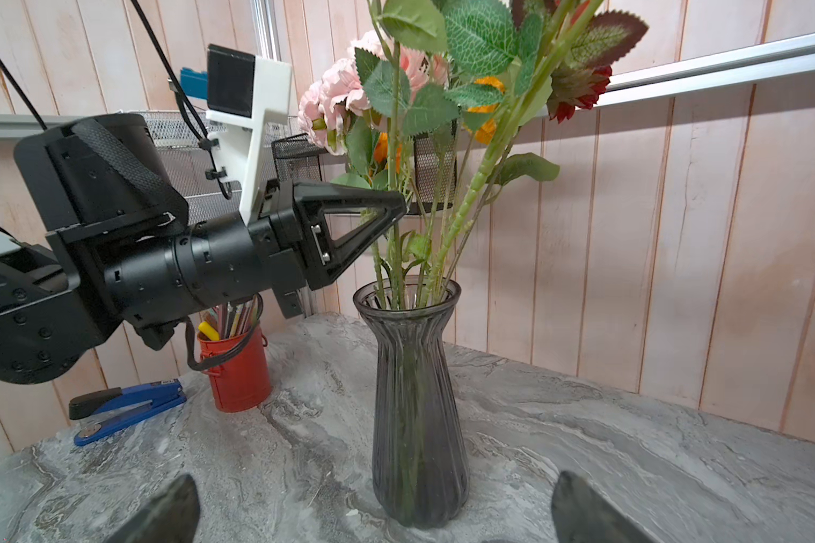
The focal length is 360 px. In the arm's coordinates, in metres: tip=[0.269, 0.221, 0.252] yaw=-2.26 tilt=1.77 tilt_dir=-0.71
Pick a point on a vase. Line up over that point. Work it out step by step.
Vase: at (418, 464)
Spot straight below the gripper: below the image
Offset right in the image ≈ 0.017 m
Offset up in the image ≈ 0.208 m
Image right, in the arm's axes = (cos(yaw), sin(yaw)) = (cos(-2.26), sin(-2.26)) = (-0.636, -0.772)
Image up, in the arm's axes = (-sin(yaw), cos(yaw)) = (0.772, -0.636)
Move = offset right × image right + offset up × image up = 0.017 × (-0.636, -0.772) + 0.208 × (0.772, -0.636) = (0.150, -0.145) m
Goal = tip + move = (0.269, 0.221) + (0.150, -0.145) = (0.419, 0.076) m
Length of the move = √(0.150² + (-0.145)²) = 0.209 m
Lined up before moving (within 0.02 m)? 0.209 ≥ 0.02, so no
